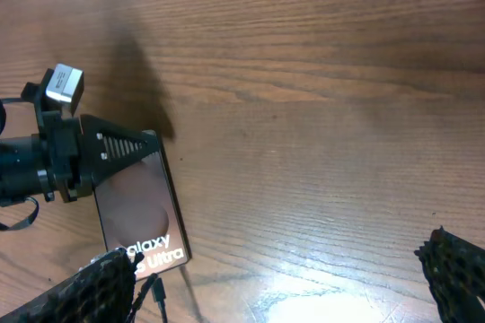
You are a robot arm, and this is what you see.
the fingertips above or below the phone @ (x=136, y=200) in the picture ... below
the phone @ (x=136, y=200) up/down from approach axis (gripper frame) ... 10.7 cm down
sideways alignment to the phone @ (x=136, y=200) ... 15.0 cm to the left
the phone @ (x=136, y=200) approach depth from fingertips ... 20.7 cm
